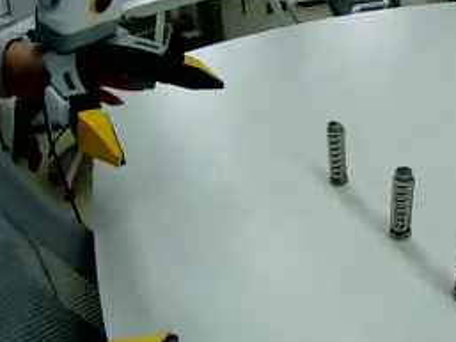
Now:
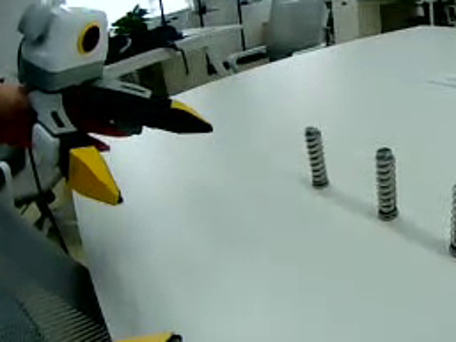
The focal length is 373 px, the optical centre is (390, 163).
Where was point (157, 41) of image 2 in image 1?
out of view
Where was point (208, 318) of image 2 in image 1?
[196, 314]
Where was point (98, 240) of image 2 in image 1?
[109, 202]
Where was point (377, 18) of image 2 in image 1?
out of view
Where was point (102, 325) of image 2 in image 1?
[101, 290]
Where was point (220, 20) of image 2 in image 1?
out of view
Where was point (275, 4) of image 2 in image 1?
out of view
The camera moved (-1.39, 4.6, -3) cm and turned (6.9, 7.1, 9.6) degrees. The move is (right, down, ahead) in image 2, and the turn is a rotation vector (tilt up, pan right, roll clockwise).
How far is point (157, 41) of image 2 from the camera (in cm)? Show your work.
In image 1: out of view, so can't triangulate
Depth ≈ 181.3 cm
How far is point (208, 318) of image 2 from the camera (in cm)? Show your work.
In image 1: (196, 314)
Lens distortion: too large to triangulate
Depth ≈ 21.1 cm
